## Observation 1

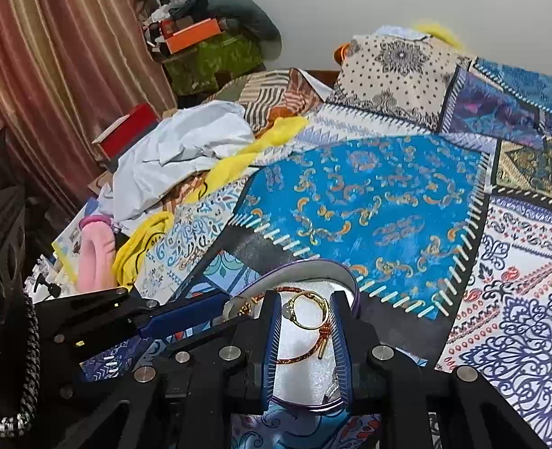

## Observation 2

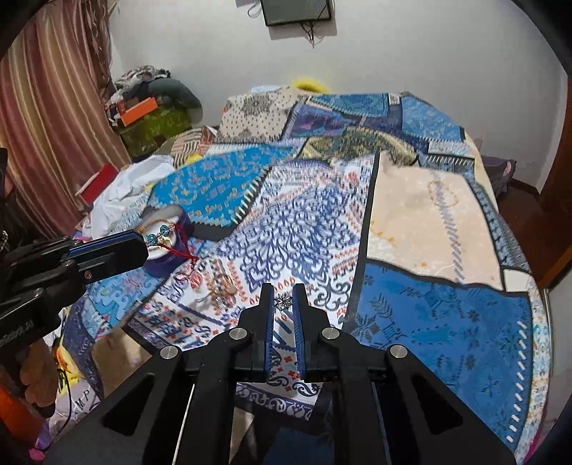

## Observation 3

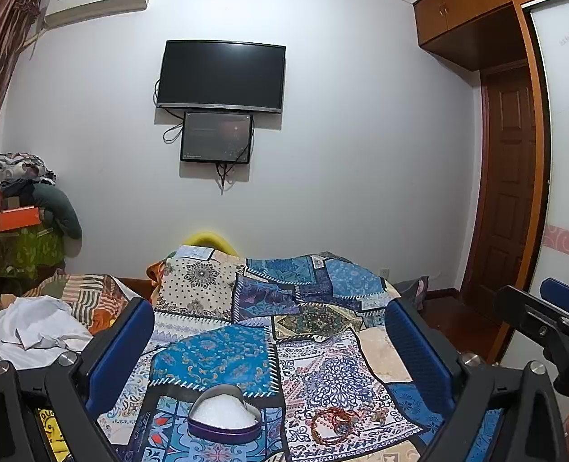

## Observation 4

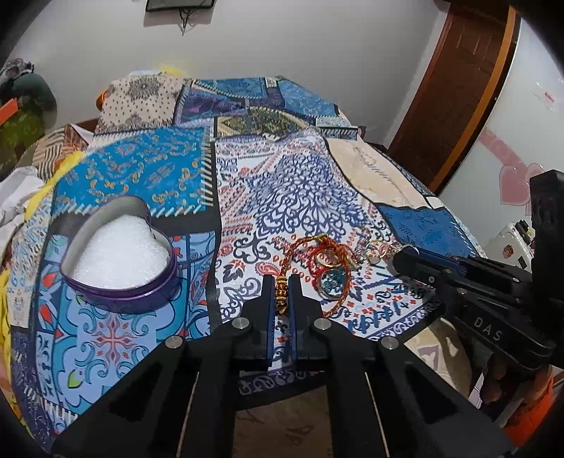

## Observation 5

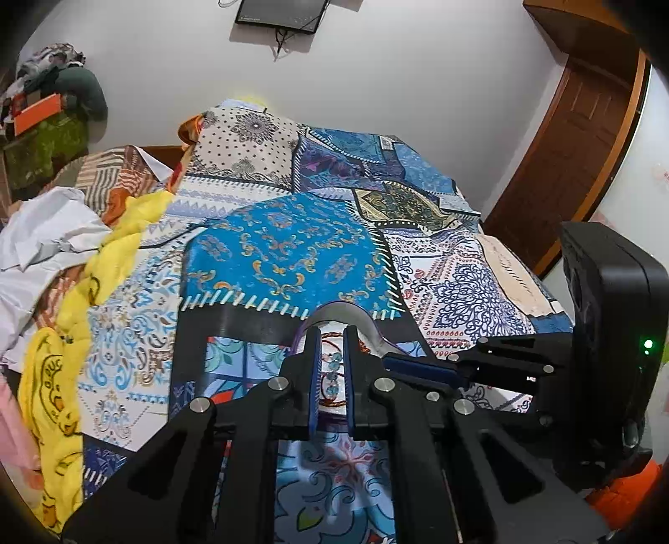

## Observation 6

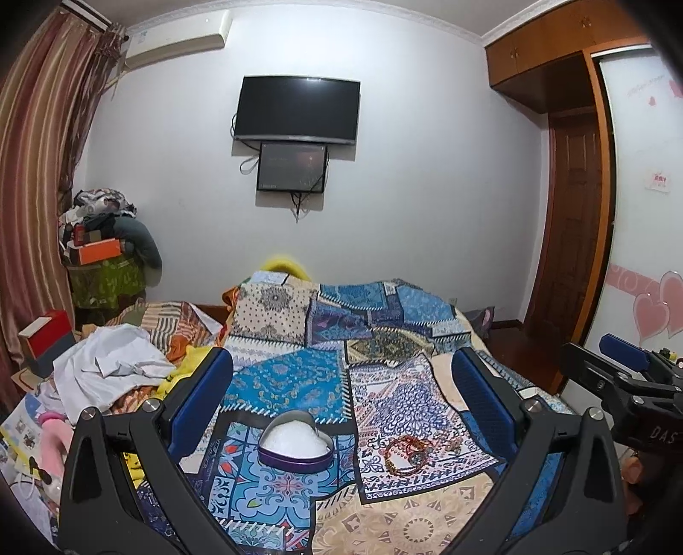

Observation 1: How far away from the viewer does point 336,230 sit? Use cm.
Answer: 23.7
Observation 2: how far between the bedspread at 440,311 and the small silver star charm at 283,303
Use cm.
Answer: 12.5
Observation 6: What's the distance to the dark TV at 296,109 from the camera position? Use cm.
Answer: 131.1
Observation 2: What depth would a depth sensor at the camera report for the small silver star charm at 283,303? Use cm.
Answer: 15.8
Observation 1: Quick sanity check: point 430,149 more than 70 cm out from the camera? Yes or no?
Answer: no
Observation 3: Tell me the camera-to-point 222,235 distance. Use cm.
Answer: 166.2
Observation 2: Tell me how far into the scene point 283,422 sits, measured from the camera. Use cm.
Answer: 8.4
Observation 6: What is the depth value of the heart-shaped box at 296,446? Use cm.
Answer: 29.4
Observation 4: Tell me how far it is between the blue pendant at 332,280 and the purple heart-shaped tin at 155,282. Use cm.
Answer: 11.9
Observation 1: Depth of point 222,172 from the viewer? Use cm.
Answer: 42.4
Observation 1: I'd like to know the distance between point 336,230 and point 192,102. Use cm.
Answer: 162.5
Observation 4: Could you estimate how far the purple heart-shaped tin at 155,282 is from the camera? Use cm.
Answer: 12.1
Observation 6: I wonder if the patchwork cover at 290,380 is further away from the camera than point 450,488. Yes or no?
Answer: yes
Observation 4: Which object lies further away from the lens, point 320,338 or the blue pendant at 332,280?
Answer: blue pendant at 332,280
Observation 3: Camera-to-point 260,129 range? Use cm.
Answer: 156.6
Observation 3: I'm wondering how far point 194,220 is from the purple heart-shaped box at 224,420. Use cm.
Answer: 141.7
